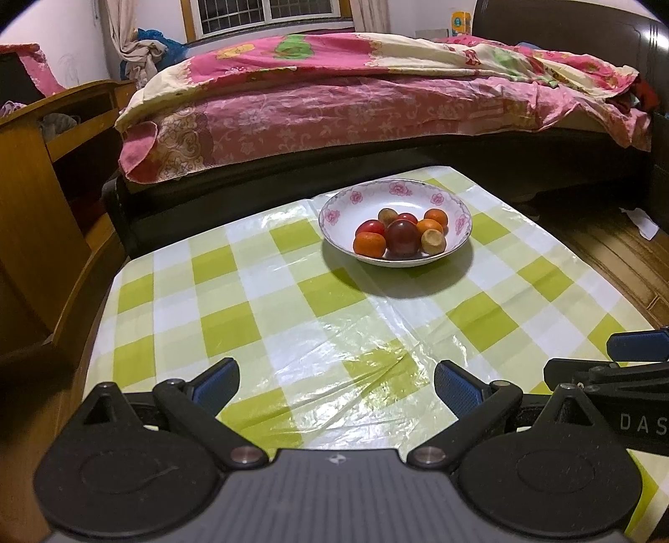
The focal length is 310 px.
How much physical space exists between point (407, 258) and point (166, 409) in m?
0.299

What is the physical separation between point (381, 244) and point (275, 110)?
26.2 centimetres

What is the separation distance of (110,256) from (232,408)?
0.887 meters

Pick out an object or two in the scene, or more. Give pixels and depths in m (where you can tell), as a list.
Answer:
- barred window (267,15)
- rumpled pink floral quilt (376,96): 0.418 m
- green-checked tablecloth (259,317): 0.303 m

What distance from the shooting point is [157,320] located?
30.4 cm

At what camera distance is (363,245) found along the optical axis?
0.318 metres

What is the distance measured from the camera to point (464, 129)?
18.77 inches

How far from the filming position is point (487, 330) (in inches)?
10.59

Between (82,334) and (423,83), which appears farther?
(82,334)

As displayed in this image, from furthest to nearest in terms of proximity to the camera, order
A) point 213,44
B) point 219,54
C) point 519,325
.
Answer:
point 213,44
point 219,54
point 519,325

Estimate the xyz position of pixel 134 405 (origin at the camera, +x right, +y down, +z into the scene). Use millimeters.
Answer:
(-65, 37, 78)

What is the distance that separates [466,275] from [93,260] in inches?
37.57

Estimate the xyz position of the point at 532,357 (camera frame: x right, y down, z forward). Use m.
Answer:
(0.177, 0.062, 0.239)

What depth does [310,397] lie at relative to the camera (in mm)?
239

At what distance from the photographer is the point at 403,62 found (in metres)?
0.441

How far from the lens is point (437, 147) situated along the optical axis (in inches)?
19.10

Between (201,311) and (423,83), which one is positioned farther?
(423,83)

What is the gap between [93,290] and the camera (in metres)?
0.693
